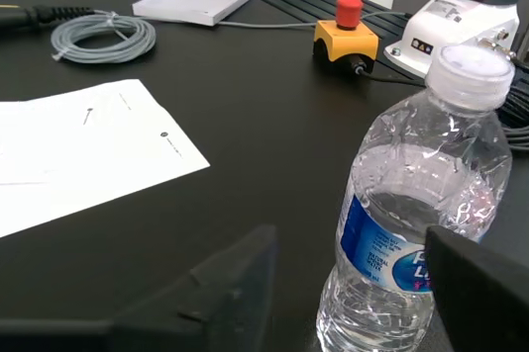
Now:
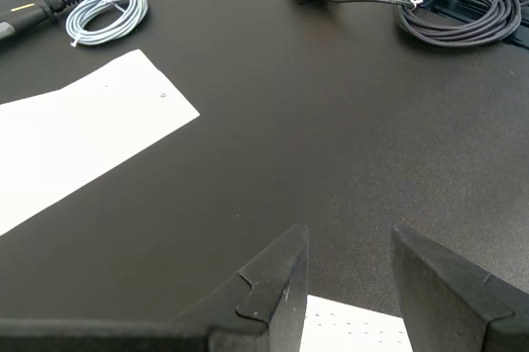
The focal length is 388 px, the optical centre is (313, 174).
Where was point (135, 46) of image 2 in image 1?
[134, 76]
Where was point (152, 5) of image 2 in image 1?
[159, 41]
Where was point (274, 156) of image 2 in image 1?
[307, 234]
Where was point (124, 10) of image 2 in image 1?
[127, 38]
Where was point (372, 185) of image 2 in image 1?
hidden
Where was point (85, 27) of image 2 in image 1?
[76, 43]
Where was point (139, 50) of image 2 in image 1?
[138, 81]
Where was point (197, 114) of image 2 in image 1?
[206, 164]
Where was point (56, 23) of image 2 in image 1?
[38, 33]
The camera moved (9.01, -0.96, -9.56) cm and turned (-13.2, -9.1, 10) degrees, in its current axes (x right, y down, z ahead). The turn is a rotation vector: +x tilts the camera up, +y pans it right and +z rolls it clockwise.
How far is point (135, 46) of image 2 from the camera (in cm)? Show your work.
In image 1: (134, 76)
Lens distortion: small
Corrected for the turn = (134, 76) rotated by (13.2, 9.1, -10) degrees = (172, 13)
Parallax in x = 172 - 135 = 37 px
Pixels from centre = 172 - 313 = -141 px
Depth = (focal length × move right - pixels from centre × move ahead) / parallax = (388 × 9.01 - (-141) × (-9.56)) / 37 = (3495.88 - 1347.96) / 37 = 2147.92 / 37 = 58.1 cm
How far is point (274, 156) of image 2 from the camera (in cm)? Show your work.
In image 1: (307, 234)
Lens distortion: small
Corrected for the turn = (307, 234) rotated by (13.2, 9.1, -10) degrees = (372, 139)
Parallax in x = 372 - 274 = 98 px
Pixels from centre = 372 - 313 = 59 px
Depth = (focal length × move right - pixels from centre × move ahead) / parallax = (388 × 9.01 - 59 × (-9.56)) / 98 = (3495.88 - (-564.04)) / 98 = 4059.92 / 98 = 41.4 cm
